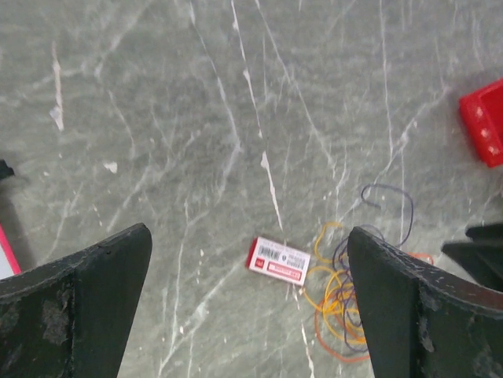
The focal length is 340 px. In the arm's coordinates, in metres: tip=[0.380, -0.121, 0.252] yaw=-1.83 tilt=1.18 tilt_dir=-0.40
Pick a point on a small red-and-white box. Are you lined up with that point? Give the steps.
Small red-and-white box: pixel (275, 260)
Where the gripper would land, going straight down: (185, 262)
Error right in the picture ≈ 0.100 m
Error up in the picture ≈ 0.006 m
Picture right, in the arm's axes = (cos(yaw), sin(yaw)) = (cos(-1.83), sin(-1.83)) = (-0.256, -0.967)
Picture up, in the arm's axes = (-sin(yaw), cos(yaw)) = (0.967, -0.256)
Move = error right × picture right + error up × picture up = 0.100 × (-0.256, -0.967) + 0.006 × (0.967, -0.256) = (-0.020, -0.098) m
Target = tip + move = (0.380, -0.121) + (-0.020, -0.098) = (0.360, -0.219) m
Distance to move = √((-0.020)² + (-0.098)²) = 0.100 m
Lined up (within 0.02 m)? 0.100 ≥ 0.02, so no
